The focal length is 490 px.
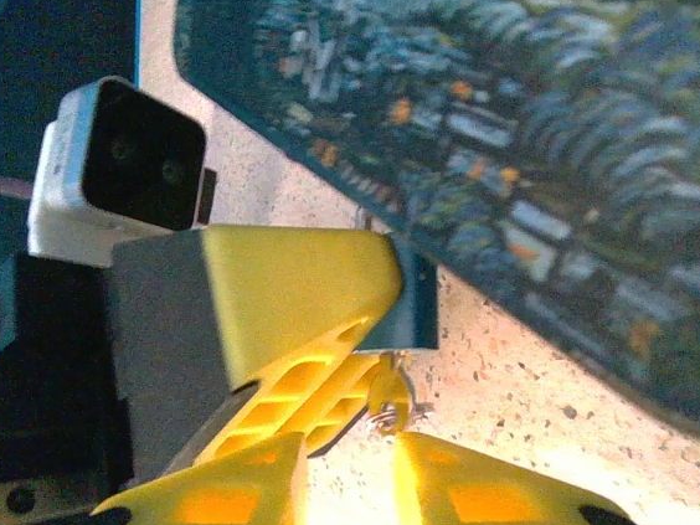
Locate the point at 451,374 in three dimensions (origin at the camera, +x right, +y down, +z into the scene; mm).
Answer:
(32, 36, 156)

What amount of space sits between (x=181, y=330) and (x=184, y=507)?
0.037 metres

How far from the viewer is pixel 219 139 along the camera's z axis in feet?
1.102

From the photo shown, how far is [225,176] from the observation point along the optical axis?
0.325 meters

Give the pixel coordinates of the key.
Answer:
[389, 395]

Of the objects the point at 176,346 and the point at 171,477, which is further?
the point at 176,346

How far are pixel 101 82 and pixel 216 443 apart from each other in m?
0.111

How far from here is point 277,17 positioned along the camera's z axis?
3.49 inches

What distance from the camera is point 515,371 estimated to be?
0.135 m

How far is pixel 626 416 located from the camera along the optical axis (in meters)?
0.110

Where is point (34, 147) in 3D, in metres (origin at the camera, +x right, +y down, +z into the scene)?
(-0.380, -0.139, 0.577)

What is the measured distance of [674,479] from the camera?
4.02 inches

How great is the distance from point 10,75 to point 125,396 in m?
0.605

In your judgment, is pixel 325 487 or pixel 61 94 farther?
pixel 61 94

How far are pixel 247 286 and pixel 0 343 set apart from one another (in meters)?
0.067

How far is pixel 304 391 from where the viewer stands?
0.339 ft

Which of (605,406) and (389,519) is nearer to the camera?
(605,406)

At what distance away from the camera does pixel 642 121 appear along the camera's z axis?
38mm
